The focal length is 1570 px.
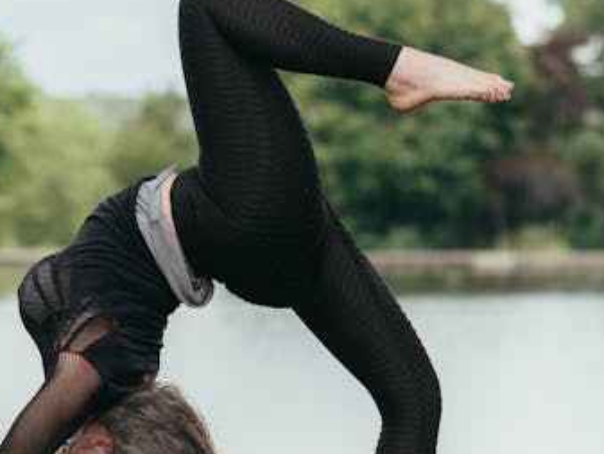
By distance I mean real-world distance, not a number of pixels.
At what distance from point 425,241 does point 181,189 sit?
179 ft

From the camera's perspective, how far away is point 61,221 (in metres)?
67.5

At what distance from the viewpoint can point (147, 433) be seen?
3.95 m

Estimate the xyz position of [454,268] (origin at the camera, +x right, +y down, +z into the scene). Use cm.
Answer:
(510, 139, 5361)

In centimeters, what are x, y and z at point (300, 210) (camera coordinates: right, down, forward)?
(0, -4, 386)

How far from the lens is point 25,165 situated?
60.7 m

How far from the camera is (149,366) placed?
408 centimetres

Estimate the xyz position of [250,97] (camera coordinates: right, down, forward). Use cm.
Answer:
(-13, -31, 383)

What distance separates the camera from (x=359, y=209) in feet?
187

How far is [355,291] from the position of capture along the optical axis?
4086 millimetres

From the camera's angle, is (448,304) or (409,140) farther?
(409,140)

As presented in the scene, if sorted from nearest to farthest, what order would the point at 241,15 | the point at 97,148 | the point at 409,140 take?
the point at 241,15 < the point at 409,140 < the point at 97,148

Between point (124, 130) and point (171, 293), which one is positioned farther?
point (124, 130)

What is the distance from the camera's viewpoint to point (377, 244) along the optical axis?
5744 centimetres

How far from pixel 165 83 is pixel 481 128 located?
25.6 meters

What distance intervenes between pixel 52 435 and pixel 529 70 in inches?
2101

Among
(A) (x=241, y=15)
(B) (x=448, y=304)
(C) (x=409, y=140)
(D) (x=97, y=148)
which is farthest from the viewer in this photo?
(D) (x=97, y=148)

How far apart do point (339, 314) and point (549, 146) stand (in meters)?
55.8

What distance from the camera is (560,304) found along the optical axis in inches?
1375

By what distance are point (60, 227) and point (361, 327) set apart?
6436 centimetres

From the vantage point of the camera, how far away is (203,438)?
13.2 feet

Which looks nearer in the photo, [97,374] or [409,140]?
[97,374]

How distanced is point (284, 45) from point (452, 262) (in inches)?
2038
